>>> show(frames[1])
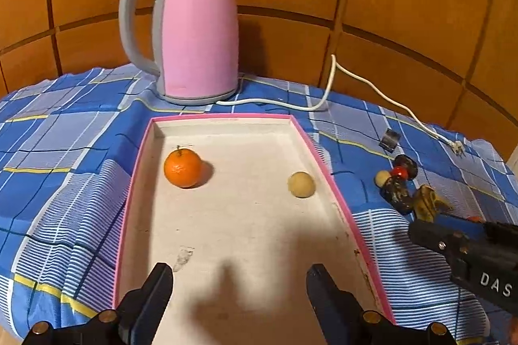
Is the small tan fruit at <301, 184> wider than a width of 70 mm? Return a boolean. false
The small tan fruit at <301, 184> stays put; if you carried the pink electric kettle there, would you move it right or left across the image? right
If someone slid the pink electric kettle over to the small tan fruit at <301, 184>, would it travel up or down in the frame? down
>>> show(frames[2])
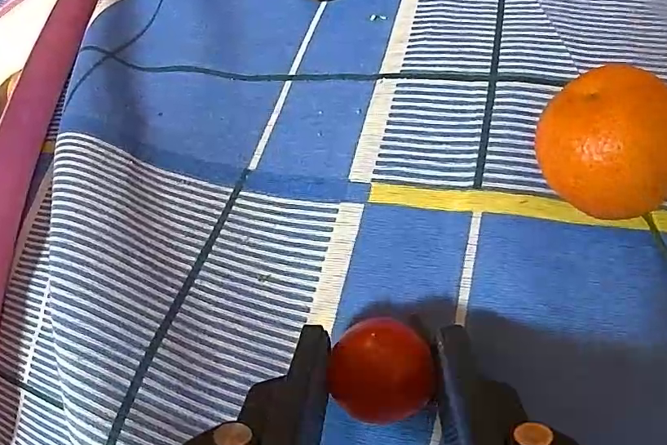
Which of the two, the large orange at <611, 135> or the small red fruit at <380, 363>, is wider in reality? large orange
